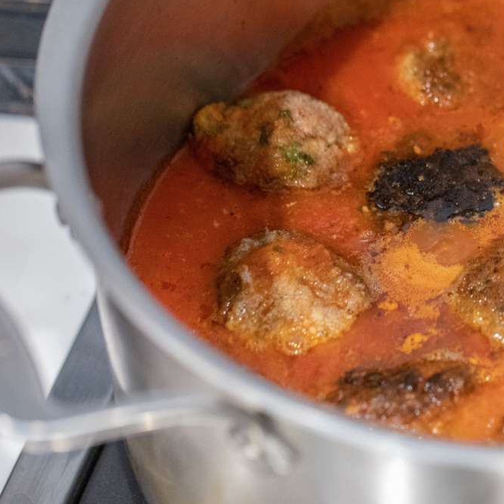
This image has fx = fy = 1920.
What's the span of the meatball near column 275, row 141 along its longest direction in cm?
Answer: About 5.3 centimetres
